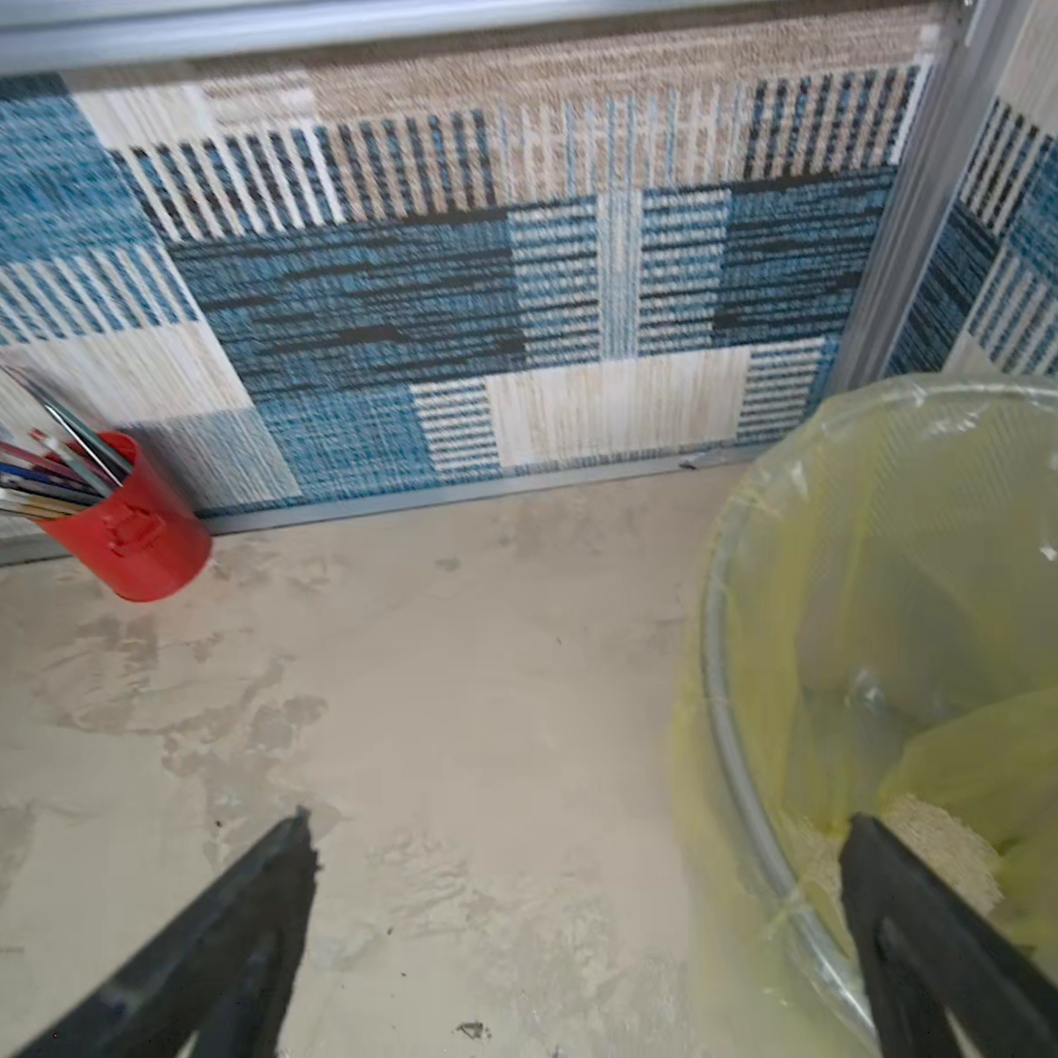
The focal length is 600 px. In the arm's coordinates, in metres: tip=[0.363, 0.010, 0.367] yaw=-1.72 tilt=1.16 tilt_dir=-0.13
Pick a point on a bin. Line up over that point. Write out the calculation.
Bin: pixel (717, 661)
Spot straight below the gripper: (607, 1008)
Gap right in the picture ~ 0.039 m
Gap up in the picture ~ 0.070 m
Picture right, in the arm's axes = (cos(yaw), sin(yaw)) = (cos(-1.72), sin(-1.72)) = (-0.149, -0.989)
Picture up, in the arm's axes = (-sin(yaw), cos(yaw)) = (0.989, -0.149)
Move = gap right * picture right + gap up * picture up = 0.039 * (-0.149, -0.989) + 0.070 * (0.989, -0.149) = (0.063, -0.049) m
Target = tip + move = (0.363, 0.010) + (0.063, -0.049) = (0.426, -0.039) m
Length of the move = sqrt(0.063**2 + (-0.049)**2) = 0.080 m
Lined up before the move (within 0.02 m)? 0.080 >= 0.02, so no
